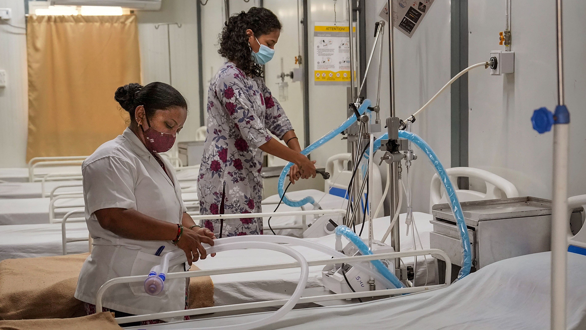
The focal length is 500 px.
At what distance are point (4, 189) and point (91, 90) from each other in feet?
3.67

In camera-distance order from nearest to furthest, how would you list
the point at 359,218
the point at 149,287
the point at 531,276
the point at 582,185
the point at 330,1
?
the point at 149,287, the point at 531,276, the point at 582,185, the point at 359,218, the point at 330,1

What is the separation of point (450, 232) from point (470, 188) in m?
0.80

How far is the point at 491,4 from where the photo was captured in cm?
243

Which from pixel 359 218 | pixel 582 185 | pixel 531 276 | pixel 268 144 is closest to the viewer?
pixel 531 276

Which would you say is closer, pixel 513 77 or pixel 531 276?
pixel 531 276

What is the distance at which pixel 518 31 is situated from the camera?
2254 millimetres

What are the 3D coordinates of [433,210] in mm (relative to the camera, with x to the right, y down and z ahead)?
(576, 187, 2059)

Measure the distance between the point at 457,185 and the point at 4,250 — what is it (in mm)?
2638

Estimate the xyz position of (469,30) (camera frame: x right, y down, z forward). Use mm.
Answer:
(919, -700, 2607)

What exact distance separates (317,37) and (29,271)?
2237mm

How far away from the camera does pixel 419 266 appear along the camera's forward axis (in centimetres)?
218

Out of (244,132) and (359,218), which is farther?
(359,218)

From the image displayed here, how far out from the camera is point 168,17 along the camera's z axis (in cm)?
467

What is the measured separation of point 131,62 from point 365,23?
2.19 meters

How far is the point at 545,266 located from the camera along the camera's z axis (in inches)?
64.1

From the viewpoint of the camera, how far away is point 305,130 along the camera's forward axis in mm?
4633

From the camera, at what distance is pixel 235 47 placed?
240 cm

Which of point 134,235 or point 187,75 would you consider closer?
point 134,235

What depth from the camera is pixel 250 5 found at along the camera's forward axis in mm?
4938

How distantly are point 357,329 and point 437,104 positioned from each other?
175 centimetres

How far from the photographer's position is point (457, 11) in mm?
2707

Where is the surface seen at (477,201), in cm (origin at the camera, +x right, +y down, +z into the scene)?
(77, 15, 207)
